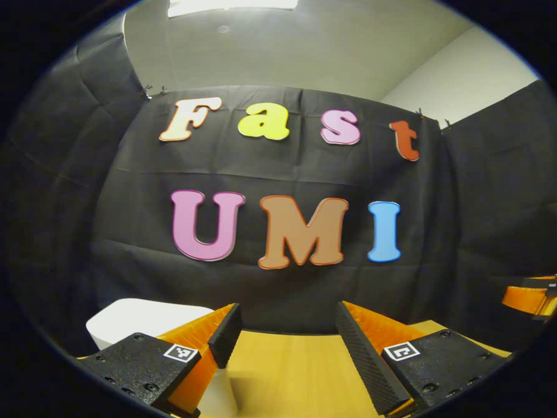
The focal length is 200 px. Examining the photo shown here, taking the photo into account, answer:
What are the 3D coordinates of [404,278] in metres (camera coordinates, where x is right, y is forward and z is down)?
(0.488, 0.616, 0.313)

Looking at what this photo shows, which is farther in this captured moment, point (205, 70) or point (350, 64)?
point (205, 70)

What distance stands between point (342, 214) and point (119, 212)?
3.091 ft

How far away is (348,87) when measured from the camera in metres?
1.635

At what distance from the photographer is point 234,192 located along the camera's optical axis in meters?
0.719

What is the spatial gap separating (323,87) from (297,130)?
1.481 meters

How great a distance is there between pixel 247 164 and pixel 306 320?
71.2 cm

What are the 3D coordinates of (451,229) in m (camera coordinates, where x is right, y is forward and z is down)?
(0.771, 0.629, 0.108)

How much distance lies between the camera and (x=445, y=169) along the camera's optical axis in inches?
27.03

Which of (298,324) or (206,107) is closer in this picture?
(298,324)

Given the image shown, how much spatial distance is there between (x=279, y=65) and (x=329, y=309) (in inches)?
86.90

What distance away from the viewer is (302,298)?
25.50 inches

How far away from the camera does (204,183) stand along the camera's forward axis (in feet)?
2.381

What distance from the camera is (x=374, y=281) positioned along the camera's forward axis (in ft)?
2.065

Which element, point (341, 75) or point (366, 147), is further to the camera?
point (341, 75)

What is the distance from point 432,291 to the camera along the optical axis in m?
0.589

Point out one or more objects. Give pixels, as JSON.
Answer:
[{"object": "white desktop garbage bin", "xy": [139, 320]}, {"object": "yellow wooden bench", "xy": [295, 382]}]

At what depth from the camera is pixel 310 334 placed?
0.610 m
